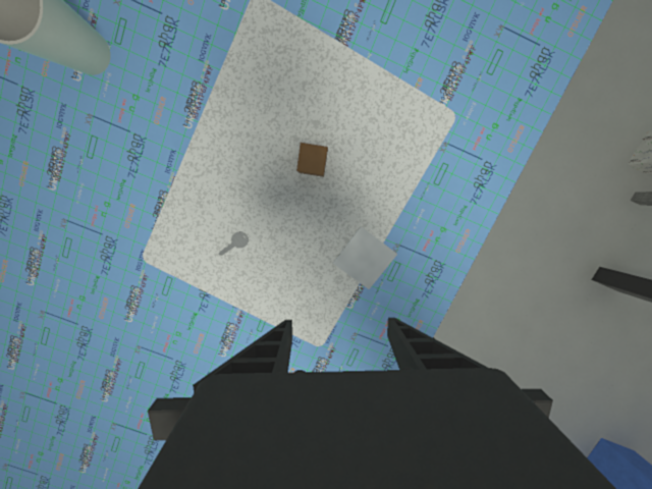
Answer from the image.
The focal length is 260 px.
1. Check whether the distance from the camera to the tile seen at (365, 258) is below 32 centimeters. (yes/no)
No.
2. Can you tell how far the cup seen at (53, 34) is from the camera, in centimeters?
Looks like 28.6 centimeters.
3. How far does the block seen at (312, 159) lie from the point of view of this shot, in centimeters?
Roughly 35.3 centimeters.
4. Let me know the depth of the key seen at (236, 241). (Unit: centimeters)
Close to 40.8 centimeters.
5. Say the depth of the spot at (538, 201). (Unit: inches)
The spot at (538, 201) sits about 48.3 inches away.
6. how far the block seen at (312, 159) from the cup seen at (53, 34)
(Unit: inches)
Somewhere around 12.1 inches.
